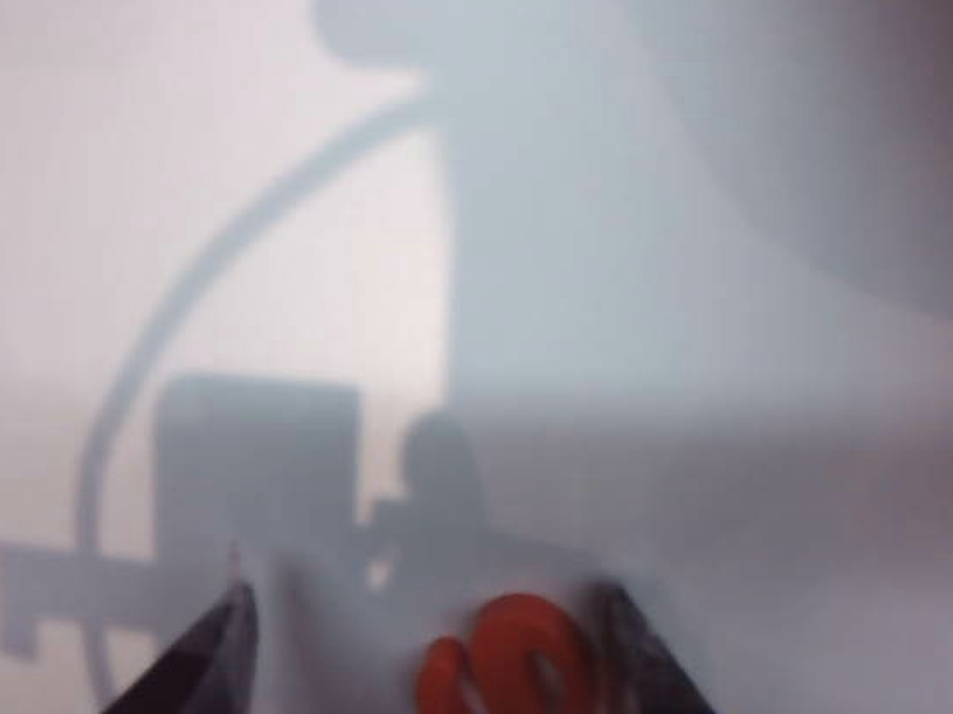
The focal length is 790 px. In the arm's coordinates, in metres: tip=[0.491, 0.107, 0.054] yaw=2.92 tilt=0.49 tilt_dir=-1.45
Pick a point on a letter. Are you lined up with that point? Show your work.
Letter: pixel (499, 664)
Spot straight below the gripper: (449, 564)
Gap right in the image ~ 0.008 m
Gap up in the image ~ -0.012 m
Image right, in the arm's axes = (cos(yaw), sin(yaw)) = (cos(2.92), sin(2.92)) = (-0.976, 0.220)
Image up, in the arm's axes = (-sin(yaw), cos(yaw)) = (-0.220, -0.976)
Move = gap right * image right + gap up * image up = 0.008 * (-0.976, 0.220) + (-0.012) * (-0.220, -0.976) = (-0.005, 0.013) m
Goal = tip + move = (0.491, 0.107) + (-0.005, 0.013) = (0.486, 0.120) m
Length of the move = sqrt((-0.005)**2 + 0.013**2) = 0.014 m
Lined up (within 0.02 m)? 0.014 < 0.02, so yes
